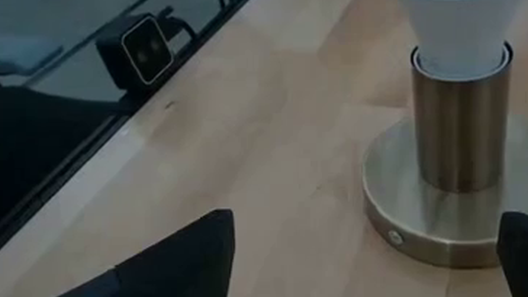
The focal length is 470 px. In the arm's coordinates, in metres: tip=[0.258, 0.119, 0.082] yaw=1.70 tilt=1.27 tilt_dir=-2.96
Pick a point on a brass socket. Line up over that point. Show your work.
Brass socket: at (463, 144)
Spot straight below the gripper: below the image
Gap right in the image ≈ 0.041 m
Gap up in the image ≈ 0.083 m
Image right, in the arm's axes = (cos(yaw), sin(yaw)) = (cos(1.70), sin(1.70)) = (-0.129, 0.992)
Image up, in the arm's axes = (-sin(yaw), cos(yaw)) = (-0.992, -0.129)
Move = gap right * image right + gap up * image up = 0.041 * (-0.129, 0.992) + 0.083 * (-0.992, -0.129) = (-0.088, 0.030) m
Goal = tip + move = (0.258, 0.119) + (-0.088, 0.030) = (0.170, 0.149) m
Length of the move = sqrt((-0.088)^2 + 0.030^2) = 0.093 m
Lined up already (within 0.02 m)? 0.093 >= 0.02, so no
